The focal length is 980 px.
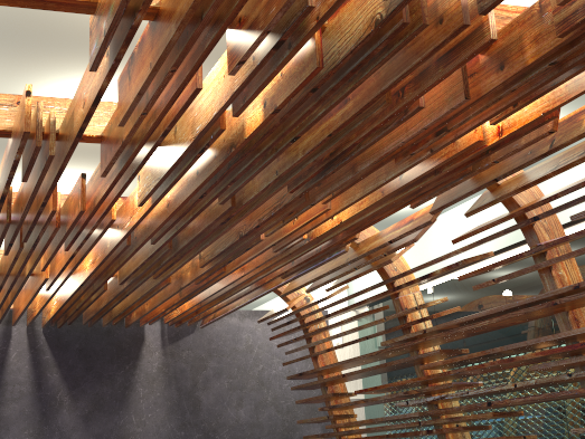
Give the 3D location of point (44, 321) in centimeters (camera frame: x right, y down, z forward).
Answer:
(-223, 90, 889)

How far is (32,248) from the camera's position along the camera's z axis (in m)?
5.90

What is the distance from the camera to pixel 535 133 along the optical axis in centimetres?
439

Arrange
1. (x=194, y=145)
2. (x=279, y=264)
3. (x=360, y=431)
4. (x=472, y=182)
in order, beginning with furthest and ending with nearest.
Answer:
(x=360, y=431) → (x=279, y=264) → (x=472, y=182) → (x=194, y=145)

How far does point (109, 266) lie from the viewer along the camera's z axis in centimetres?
655

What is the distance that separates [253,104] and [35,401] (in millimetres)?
5746

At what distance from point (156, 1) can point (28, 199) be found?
1.96 metres

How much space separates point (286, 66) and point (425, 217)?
229 centimetres

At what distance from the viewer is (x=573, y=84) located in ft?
12.6

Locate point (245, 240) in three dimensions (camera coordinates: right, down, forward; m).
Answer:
(-0.29, 0.12, 6.04)

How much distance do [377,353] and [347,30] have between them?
12.6 feet

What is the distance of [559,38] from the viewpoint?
11.0ft

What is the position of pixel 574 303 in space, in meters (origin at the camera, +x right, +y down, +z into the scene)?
(1.38, 0.40, 4.93)

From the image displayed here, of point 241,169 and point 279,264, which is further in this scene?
point 279,264

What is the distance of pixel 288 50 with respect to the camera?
10.7ft

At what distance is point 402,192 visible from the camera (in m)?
5.16

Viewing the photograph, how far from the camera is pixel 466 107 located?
154 inches

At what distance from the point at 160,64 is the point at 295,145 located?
1.31 meters

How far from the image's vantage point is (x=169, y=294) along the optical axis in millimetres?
7763

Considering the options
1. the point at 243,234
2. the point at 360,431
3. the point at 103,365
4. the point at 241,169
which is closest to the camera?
the point at 241,169

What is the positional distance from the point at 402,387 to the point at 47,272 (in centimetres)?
254

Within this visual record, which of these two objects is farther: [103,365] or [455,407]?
[103,365]

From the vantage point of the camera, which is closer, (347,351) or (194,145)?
(194,145)
